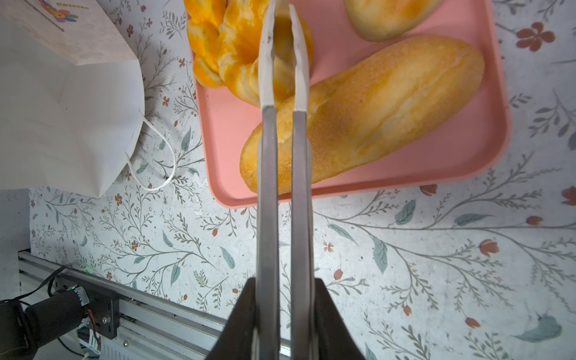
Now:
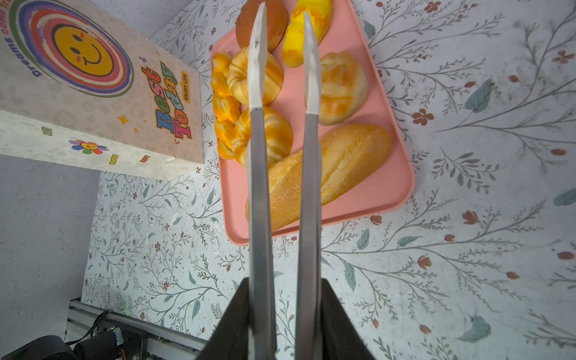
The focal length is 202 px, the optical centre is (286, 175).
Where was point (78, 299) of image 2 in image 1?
[28, 250]
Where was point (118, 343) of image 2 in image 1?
[82, 303]
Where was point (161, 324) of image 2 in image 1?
[133, 286]
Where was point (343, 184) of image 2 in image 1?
[407, 137]
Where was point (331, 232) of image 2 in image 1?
[360, 199]
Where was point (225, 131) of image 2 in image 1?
[204, 40]
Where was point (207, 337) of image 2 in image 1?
[191, 307]
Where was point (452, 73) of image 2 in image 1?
out of view
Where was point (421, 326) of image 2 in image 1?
[468, 319]
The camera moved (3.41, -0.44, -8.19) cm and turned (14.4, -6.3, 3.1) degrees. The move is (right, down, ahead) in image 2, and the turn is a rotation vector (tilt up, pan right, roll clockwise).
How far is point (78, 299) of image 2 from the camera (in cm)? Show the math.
In image 1: (28, 250)
Lens distortion: small, but non-square pixels can throw off triangulation
Depth by eye ≈ 59.0 cm
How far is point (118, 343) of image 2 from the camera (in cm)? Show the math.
In image 1: (82, 303)
Lens distortion: small, but non-square pixels can throw off triangulation
Depth by eye ≈ 39.7 cm
